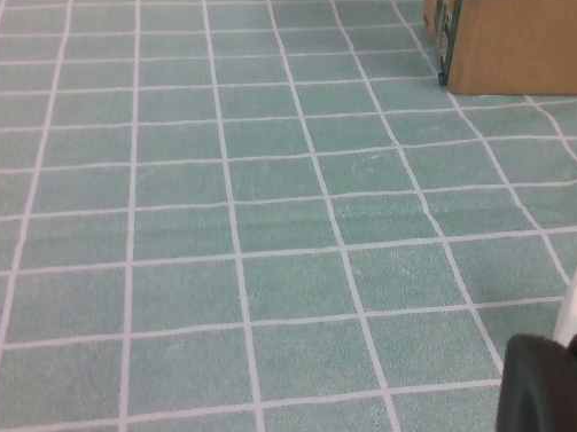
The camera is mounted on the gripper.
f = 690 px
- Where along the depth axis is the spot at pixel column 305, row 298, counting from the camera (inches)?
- Maybe 11.9 inches.
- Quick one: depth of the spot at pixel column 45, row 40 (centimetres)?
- About 48.9 centimetres from the camera.
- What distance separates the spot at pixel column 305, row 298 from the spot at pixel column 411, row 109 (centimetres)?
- approx 17.6 centimetres
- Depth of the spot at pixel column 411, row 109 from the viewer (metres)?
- 0.429 metres.
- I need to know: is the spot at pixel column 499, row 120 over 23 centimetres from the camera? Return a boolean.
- true
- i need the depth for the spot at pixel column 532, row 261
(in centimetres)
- That's 32.2 centimetres.
